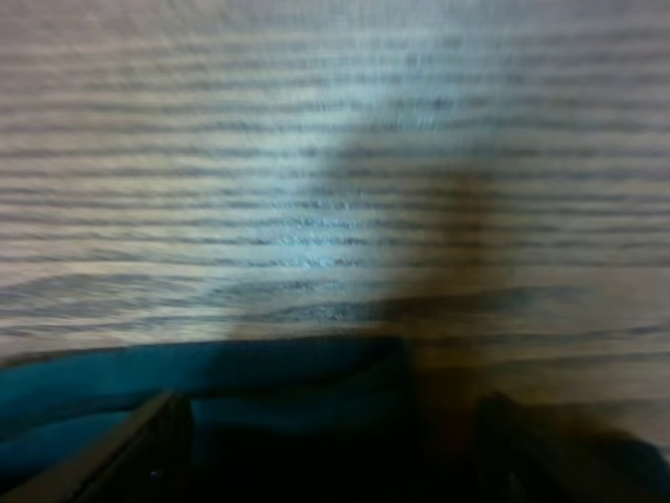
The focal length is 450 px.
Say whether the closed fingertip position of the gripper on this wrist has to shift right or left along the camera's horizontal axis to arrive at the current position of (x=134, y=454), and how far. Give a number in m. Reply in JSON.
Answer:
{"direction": "left", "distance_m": 0.030}

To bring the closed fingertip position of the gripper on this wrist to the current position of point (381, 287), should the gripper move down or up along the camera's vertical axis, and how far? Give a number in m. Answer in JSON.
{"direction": "up", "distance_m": 0.026}

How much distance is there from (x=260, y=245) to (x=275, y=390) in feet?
0.117

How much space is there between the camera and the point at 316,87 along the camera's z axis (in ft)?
0.329

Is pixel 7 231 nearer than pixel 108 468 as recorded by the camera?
No

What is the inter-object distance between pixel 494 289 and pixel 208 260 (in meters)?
0.067

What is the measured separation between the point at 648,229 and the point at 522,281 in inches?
1.09

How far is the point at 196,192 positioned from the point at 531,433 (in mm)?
84

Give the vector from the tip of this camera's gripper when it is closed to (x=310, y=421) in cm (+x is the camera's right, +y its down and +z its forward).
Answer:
(-0.5, 0.6, 1.4)

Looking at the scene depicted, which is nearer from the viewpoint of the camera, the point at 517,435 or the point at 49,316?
the point at 517,435

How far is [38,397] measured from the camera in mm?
118

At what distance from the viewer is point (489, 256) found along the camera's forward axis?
10.0 centimetres

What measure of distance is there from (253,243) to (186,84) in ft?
0.130

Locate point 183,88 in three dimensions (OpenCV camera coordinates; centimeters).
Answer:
(-3.5, -3.8, 10.4)

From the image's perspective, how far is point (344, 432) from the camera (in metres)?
0.108

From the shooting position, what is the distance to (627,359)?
0.100 m

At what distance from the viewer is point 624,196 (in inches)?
3.76

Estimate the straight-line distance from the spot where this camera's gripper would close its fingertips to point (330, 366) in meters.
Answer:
0.015

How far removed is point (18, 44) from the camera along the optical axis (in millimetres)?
107

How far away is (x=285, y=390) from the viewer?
11.0 centimetres

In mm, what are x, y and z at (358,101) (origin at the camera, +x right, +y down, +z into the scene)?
(5, -33, 100)

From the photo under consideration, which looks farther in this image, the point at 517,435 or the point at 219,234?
the point at 219,234

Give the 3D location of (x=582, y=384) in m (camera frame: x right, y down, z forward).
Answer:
(0.056, 0.030, 0.101)

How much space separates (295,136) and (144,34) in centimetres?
4.3

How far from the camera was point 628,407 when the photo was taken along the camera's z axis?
10.1 cm
